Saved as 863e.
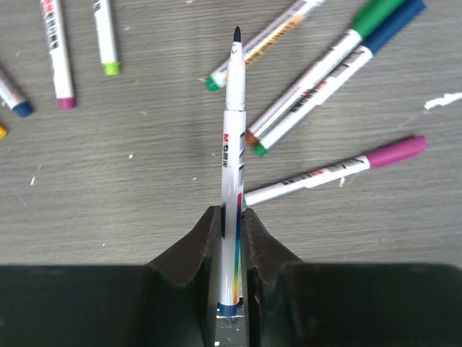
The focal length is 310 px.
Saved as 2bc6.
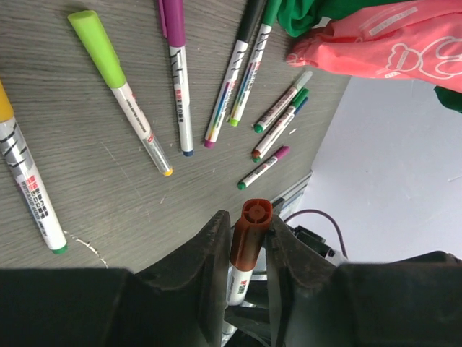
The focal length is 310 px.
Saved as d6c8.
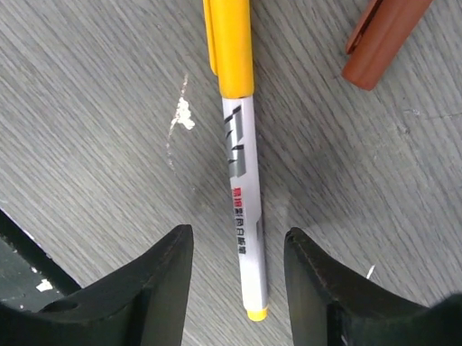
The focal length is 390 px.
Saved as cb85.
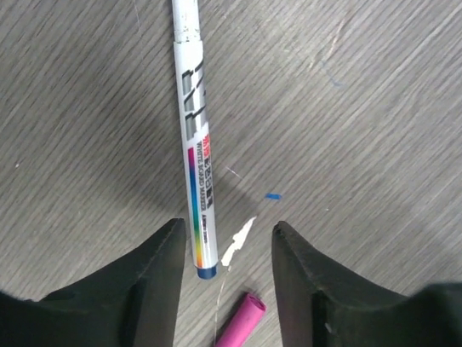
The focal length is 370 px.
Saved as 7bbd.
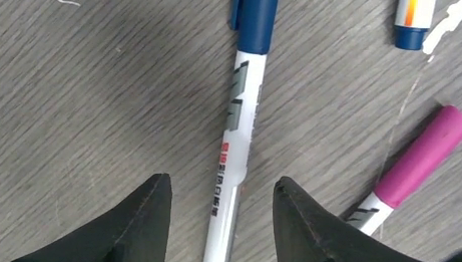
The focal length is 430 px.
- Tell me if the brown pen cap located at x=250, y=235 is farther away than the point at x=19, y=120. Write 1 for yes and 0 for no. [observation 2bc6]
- 0
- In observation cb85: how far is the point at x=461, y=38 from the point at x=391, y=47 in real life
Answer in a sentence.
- I'd say 3.3 cm.
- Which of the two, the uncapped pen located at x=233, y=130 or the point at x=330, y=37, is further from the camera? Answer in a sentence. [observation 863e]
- The point at x=330, y=37 lies farther out.
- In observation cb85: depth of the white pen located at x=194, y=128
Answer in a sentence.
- The white pen located at x=194, y=128 sits about 13.7 cm away.
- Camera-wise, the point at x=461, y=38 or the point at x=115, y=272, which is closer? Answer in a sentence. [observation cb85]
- The closer one is the point at x=115, y=272.
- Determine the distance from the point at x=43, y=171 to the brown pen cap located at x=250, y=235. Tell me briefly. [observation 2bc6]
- approx 12.4 cm
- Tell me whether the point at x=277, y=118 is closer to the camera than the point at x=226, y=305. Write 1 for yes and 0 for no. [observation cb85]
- 1
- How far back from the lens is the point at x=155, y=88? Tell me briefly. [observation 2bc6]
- About 21.7 cm from the camera.
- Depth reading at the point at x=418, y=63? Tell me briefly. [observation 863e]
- Depth: 21.1 cm.
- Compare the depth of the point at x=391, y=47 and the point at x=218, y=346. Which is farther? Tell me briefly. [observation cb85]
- Looks like the point at x=218, y=346.
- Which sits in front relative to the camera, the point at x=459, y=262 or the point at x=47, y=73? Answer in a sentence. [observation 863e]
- The nearer one is the point at x=47, y=73.
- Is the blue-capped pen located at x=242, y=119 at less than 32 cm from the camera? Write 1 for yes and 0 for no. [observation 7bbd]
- 1
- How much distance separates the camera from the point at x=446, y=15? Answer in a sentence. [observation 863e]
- I'd estimate 20.3 cm.
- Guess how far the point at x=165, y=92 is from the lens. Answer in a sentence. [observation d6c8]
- The depth is 13.8 cm.
